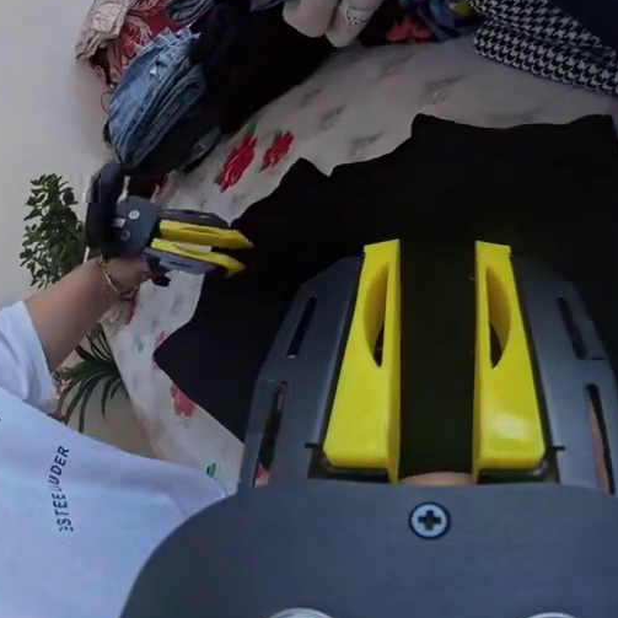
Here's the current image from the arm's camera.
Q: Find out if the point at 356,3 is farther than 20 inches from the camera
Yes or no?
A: No.
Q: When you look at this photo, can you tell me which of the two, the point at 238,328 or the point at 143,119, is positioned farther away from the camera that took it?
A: The point at 143,119.
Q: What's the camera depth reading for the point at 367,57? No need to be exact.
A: Approx. 19 inches.
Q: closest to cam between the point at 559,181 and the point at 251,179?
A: The point at 559,181.
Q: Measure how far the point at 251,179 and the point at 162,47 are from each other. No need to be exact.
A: Approx. 22 inches.
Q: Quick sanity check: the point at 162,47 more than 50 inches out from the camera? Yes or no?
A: No.
